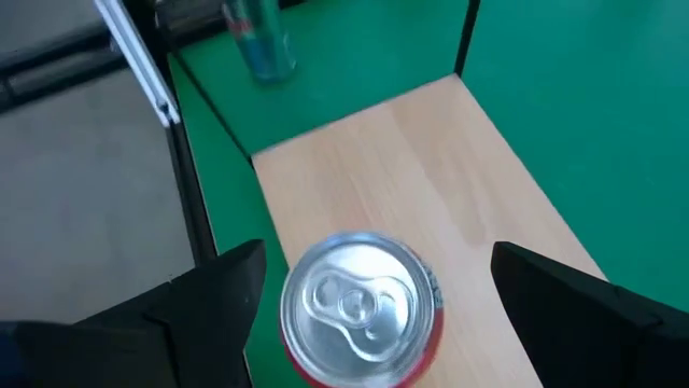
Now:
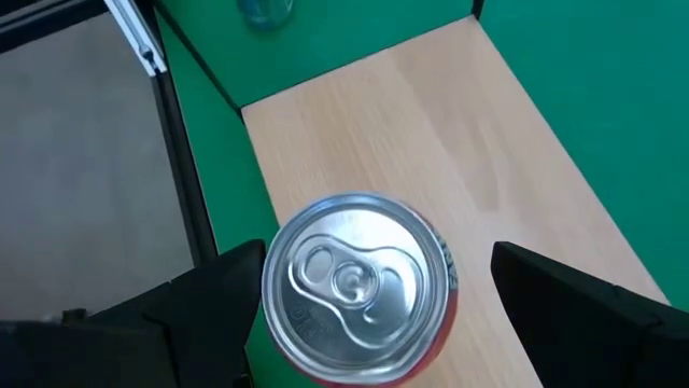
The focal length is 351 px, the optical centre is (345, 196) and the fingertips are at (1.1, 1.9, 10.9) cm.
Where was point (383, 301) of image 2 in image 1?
[381, 321]
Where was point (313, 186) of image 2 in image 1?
[318, 226]
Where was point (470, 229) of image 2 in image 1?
[459, 257]
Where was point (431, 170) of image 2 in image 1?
[423, 209]
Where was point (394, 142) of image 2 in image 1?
[391, 186]
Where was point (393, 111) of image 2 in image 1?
[389, 159]
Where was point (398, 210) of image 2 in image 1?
[392, 245]
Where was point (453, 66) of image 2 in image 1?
[441, 118]
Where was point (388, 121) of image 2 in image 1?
[385, 167]
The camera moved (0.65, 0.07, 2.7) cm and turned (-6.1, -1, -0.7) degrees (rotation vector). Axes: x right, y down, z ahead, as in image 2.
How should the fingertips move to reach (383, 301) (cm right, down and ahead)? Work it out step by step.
Same point in image 1: (381, 321)
Lens distortion: small
Without the rotation = (381, 321) rotated by (6.1, 1, 0.7) degrees = (385, 281)
Parallax in y = 281 − 301 = -20 px
Pixels from centre = 281 − 196 = 85 px
Depth = (focal length × move down − pixels from centre × move ahead) / parallax = (351 × 0.07 − 85 × 2.7) / (-20) = (24.57 − 229.5) / (-20) = -204.93 / (-20) = 10.2 cm
Right of the camera = (x − centre x) × depth / focal length = (383 − 345) × 10.2 / 351 = 1.1 cm
Down from the camera = (y − centre y) × depth / focal length = (301 − 196) × 10.2 / 351 = 3.1 cm
From the fingertips = (right, down, depth) − fingertips = (1.1, 3.1, 10.2) − (1.1, 1.9, 10.9) = (0.0, 1.2, -0.7) cm
Is that point where the fingertips would close? yes
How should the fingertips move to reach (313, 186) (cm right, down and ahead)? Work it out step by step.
Same point in image 1: (318, 226)
Lens distortion: small
Without the rotation = (318, 226) rotated by (6.1, 1, 0.7) degrees = (324, 188)
Parallax in x = 324 − 313 = 11 px
Pixels from centre = 324 − 345 = -21 px
Depth = (focal length × move right − pixels from centre × move ahead) / parallax = (351 × 0.65 − (-21) × 2.7) / 11 = (228.15 − (-56.7)) / 11 = 284.85 / 11 = 25.9 cm
Right of the camera = (x − centre x) × depth / focal length = (313 − 345) × 25.9 / 351 = -2.4 cm
Down from the camera = (y − centre y) × depth / focal length = (186 − 196) × 25.9 / 351 = -0.7 cm
From the fingertips = (right, down, depth) − fingertips = (-2.4, -0.7, 25.9) − (1.1, 1.9, 10.9) = (-3.5, -2.6, 15.0) cm
Is that point where the fingertips would close? no
